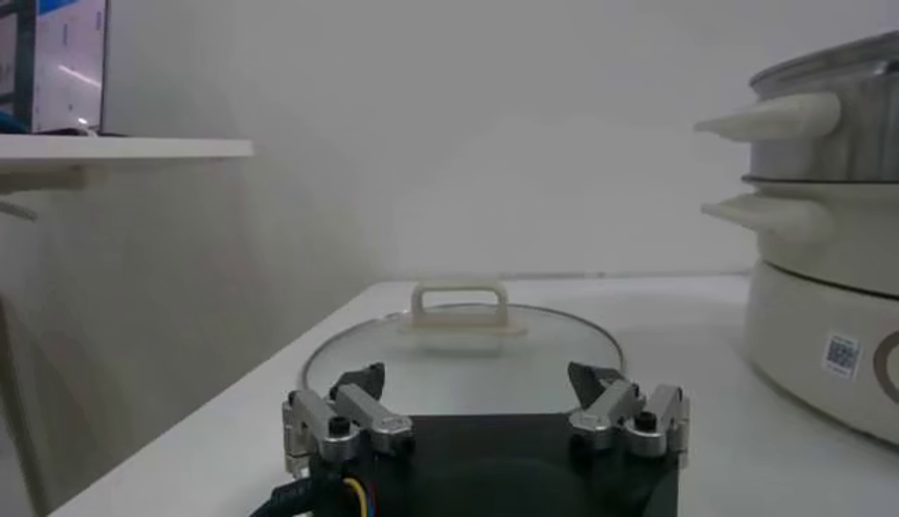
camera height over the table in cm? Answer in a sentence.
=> The camera is at 17.0 cm.
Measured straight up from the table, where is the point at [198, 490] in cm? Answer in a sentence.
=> Its height is 0.0 cm.
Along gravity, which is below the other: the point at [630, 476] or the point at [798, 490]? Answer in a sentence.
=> It's the point at [798, 490].
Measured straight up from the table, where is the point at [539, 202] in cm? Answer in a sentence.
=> It's 10.9 cm up.
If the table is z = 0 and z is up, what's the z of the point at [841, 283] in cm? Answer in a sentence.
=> It's 9.3 cm up.
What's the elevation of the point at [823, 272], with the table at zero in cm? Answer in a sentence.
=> Its height is 9.6 cm.
